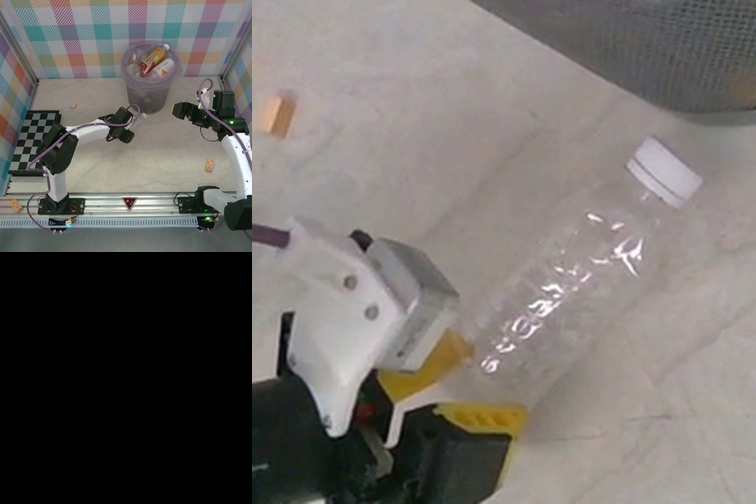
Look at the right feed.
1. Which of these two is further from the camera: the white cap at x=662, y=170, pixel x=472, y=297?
pixel x=472, y=297
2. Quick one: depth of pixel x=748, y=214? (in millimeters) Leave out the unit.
374
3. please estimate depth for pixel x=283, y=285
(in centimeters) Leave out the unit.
60.9
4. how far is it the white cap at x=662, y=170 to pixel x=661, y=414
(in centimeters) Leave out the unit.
11.8
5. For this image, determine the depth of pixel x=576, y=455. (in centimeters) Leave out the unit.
40.3
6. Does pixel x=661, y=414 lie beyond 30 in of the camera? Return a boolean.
False
